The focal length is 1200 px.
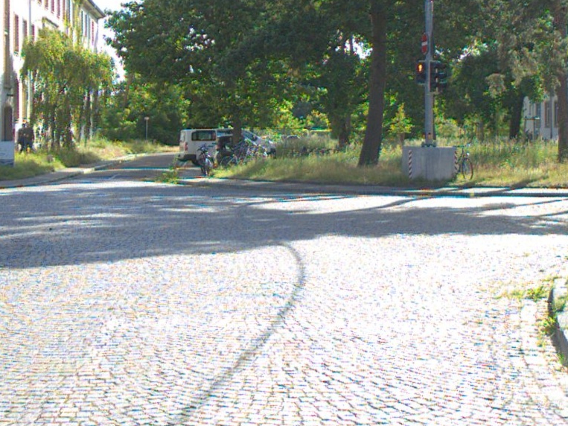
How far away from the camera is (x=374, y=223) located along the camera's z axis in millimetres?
21139

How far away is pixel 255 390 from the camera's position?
24.5 ft

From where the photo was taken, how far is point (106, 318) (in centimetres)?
1010

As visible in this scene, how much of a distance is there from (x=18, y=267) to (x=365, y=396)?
8.00 m

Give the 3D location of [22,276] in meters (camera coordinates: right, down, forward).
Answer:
(-2.87, 0.66, 13.26)

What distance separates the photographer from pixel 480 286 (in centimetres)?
1270

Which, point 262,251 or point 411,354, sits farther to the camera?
point 262,251

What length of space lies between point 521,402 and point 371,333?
230 centimetres

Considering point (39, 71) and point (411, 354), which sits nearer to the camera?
point (411, 354)

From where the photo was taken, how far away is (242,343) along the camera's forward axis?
897 centimetres

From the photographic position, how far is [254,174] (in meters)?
39.5

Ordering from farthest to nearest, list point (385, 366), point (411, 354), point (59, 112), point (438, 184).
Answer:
point (59, 112) > point (438, 184) > point (411, 354) > point (385, 366)

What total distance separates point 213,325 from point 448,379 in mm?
2499

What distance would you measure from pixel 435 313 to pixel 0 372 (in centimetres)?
421

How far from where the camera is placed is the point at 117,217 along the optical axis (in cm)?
2245

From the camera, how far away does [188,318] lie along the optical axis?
10.0m

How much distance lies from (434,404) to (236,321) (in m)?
3.08

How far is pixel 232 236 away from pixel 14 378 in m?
10.6

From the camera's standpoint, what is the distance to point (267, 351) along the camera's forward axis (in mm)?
8587

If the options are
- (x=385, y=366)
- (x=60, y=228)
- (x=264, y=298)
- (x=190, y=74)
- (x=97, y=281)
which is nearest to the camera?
(x=385, y=366)

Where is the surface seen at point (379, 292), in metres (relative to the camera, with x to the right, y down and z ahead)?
(0.94, 0.75, 11.93)

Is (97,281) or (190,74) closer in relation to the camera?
(97,281)

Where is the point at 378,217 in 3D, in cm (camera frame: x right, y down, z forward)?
(177, 7, 2258)
